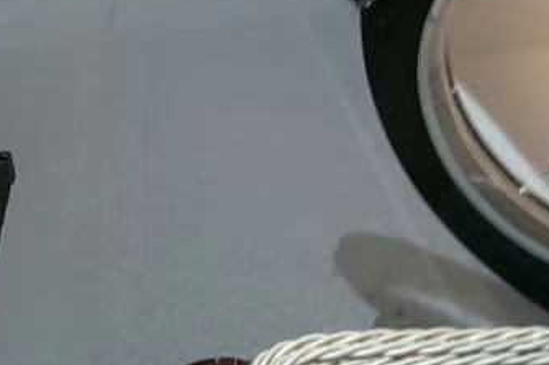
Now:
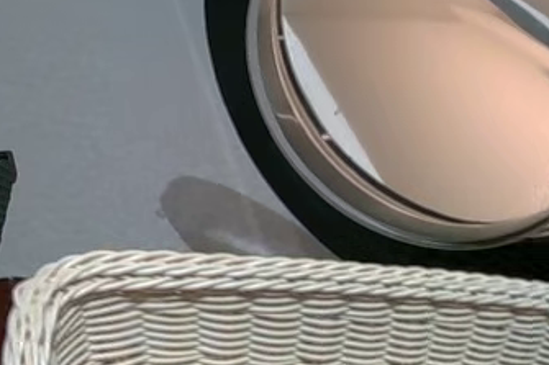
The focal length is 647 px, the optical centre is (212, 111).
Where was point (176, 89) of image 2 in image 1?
[333, 143]
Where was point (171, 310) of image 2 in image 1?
out of view
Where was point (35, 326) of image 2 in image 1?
out of view
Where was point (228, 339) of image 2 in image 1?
out of view
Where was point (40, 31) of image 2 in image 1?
[193, 103]
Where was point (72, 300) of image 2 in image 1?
out of view
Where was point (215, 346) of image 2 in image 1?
out of view
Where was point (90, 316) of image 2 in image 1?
out of view
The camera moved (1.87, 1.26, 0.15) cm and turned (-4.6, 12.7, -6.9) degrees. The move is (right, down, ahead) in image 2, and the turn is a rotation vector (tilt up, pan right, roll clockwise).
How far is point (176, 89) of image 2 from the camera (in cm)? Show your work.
Match in image 1: (333, 143)
Lens distortion: small
Without the rotation = (333, 143) rotated by (4.6, -12.7, 6.9) degrees = (187, 96)
Shift in x = 187 - 176 = 11 px
Pixels from centre = 187 - 212 = -25 px
Depth = (focal length · move right - pixels from centre · move ahead) / shift = (647 · 1.87 - (-25) · 0.15) / 11 = (1209.89 - (-3.75)) / 11 = 1213.64 / 11 = 110.3 cm
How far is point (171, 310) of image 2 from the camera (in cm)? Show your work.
Match in image 1: out of view, so can't triangulate
Depth by eye ≈ 27.8 cm
